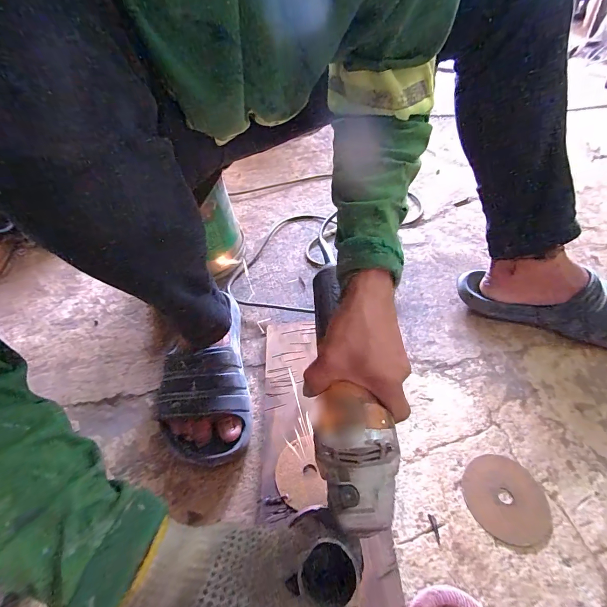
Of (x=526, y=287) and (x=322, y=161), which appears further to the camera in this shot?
(x=322, y=161)

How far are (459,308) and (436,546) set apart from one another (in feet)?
1.15

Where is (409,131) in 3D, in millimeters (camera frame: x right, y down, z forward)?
(97, -156, 294)

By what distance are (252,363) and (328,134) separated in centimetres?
85.5

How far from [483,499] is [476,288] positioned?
1.026 feet

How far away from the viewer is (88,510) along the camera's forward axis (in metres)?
0.20

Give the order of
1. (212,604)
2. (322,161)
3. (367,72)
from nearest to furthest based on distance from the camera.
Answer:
(212,604) → (367,72) → (322,161)

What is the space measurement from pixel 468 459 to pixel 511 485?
0.05 m

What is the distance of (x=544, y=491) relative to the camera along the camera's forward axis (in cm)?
36.6

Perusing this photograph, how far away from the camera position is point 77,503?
0.20 m

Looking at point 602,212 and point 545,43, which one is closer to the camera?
point 545,43

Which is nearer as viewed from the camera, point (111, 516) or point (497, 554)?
point (111, 516)

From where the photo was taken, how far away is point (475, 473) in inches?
15.02

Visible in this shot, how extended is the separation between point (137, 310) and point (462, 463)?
562 millimetres

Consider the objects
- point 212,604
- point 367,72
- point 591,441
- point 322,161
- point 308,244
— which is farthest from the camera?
point 322,161

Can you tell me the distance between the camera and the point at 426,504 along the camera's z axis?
0.36m

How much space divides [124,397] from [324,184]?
668 millimetres

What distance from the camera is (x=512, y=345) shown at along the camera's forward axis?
0.50m

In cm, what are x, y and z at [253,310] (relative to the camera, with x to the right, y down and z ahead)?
(-8.9, 1.3, 57.5)

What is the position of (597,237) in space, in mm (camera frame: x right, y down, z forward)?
(578, -130, 637)

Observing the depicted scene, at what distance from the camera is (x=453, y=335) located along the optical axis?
1.676 feet

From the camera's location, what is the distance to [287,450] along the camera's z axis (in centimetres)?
38.9

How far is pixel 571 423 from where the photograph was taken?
0.41 m
